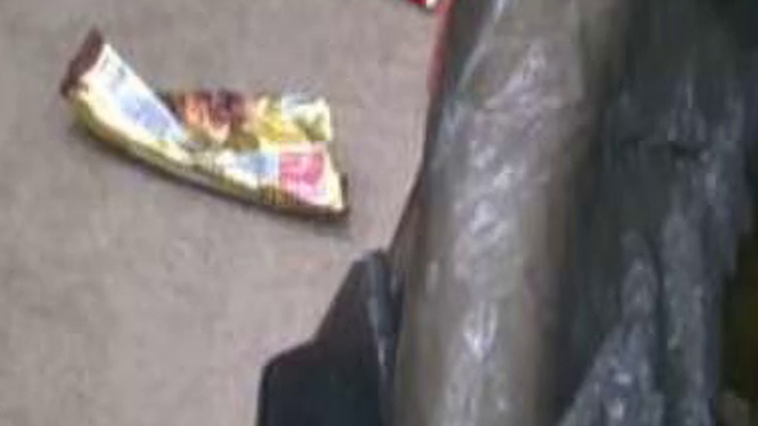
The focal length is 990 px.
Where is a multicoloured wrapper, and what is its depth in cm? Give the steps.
Pixel: (252, 147)
Opposite edges: (62, 82), (336, 165)
Size in pixels = √((336 - 62)² + (165 - 82)²) = 286 px
Physical size ≈ 19.0 cm
Depth = focal length × physical size / size in pixels = 990 × 19.0 / 286 = 65.8 cm
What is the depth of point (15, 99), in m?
0.68
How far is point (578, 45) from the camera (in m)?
0.12
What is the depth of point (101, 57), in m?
0.68
